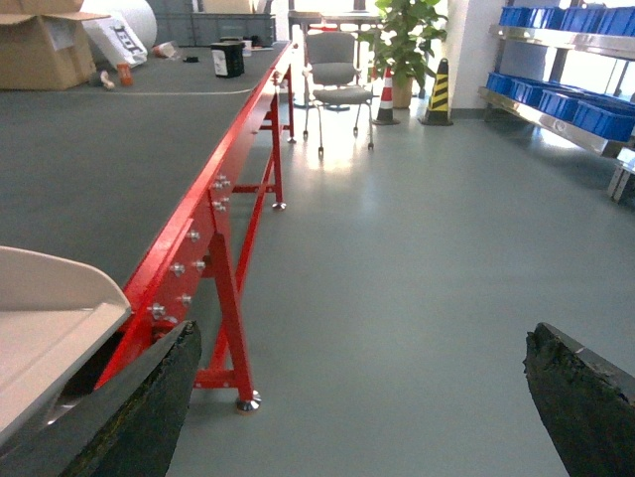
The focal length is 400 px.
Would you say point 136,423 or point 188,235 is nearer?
point 136,423

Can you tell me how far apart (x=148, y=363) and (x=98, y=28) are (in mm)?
2184

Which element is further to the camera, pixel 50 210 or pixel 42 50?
pixel 42 50

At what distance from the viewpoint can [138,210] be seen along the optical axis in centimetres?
66.1

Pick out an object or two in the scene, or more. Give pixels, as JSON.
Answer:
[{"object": "steel shelf", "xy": [578, 133]}]

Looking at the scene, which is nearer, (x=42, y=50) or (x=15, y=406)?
(x=15, y=406)

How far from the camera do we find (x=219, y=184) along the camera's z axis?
0.819 m

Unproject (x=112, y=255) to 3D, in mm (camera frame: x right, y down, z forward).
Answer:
(-290, 13, 541)

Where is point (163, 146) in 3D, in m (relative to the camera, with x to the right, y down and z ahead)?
(-0.388, -0.240, 0.949)

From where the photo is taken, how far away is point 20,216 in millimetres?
638

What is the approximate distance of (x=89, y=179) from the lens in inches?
30.60

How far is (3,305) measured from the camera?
0.307 m

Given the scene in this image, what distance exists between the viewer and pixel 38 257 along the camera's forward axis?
0.300 meters

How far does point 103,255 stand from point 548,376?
1.881 ft

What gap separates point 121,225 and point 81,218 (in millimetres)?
77

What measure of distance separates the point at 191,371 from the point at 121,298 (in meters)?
0.254

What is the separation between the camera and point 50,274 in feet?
0.996

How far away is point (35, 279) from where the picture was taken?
304 millimetres
